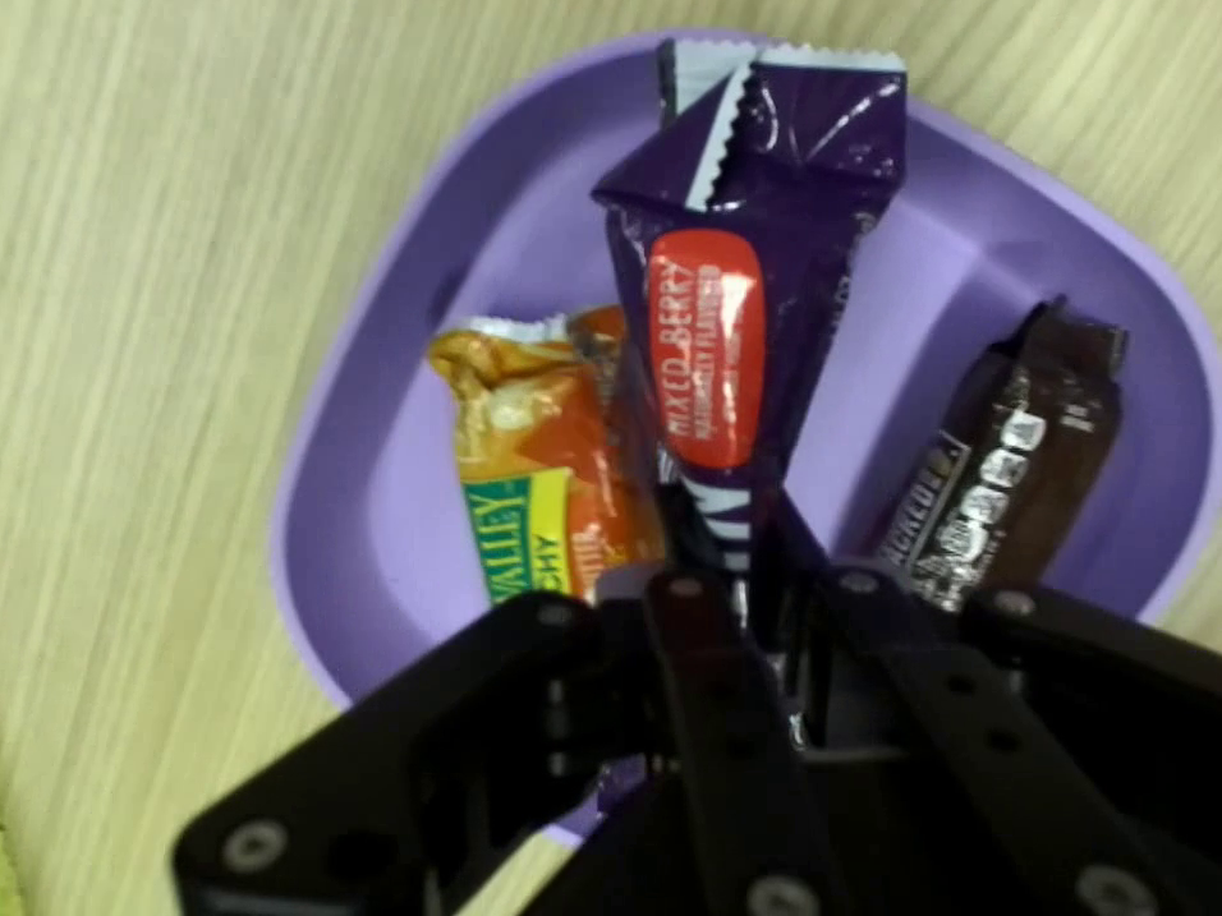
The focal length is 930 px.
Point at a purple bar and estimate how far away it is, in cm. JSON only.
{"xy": [796, 277], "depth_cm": 13.5}
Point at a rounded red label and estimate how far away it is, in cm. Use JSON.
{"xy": [706, 346], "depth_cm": 13.9}
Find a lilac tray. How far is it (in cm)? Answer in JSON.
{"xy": [364, 442], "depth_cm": 22.8}
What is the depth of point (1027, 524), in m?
0.197
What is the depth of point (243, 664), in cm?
26.1
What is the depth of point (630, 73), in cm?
18.1
